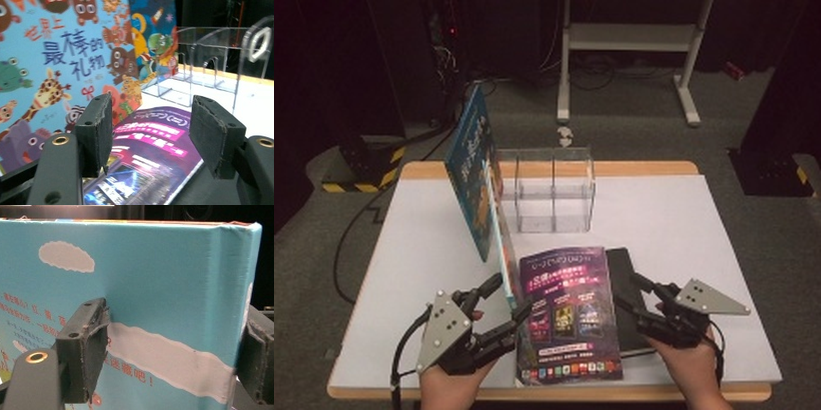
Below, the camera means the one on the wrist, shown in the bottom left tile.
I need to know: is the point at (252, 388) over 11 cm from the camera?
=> No.
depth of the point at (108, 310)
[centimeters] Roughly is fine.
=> 9 cm.
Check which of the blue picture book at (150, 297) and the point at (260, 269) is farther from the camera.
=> The point at (260, 269).
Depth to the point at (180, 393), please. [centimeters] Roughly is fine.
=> 9 cm.
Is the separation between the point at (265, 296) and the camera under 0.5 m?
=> No.
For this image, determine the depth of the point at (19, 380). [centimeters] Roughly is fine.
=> 6 cm.
